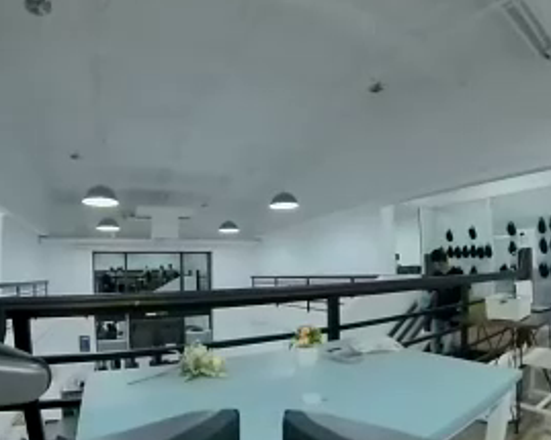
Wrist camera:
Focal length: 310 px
(1) How much is the distance from the surface at <1, 113> to the surface at <384, 209>?
Solution: ~567 centimeters
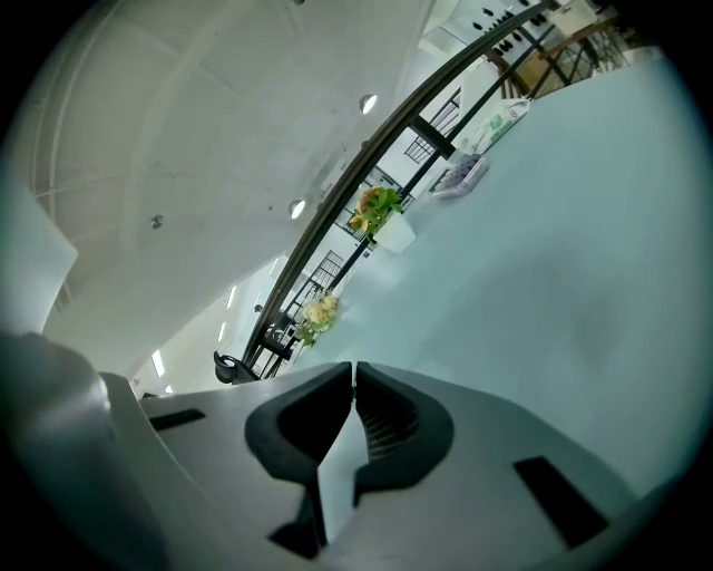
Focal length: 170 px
(2) How much is the distance from the surface at <232, 194> to the surface at <407, 175>?
Solution: ~584 centimeters
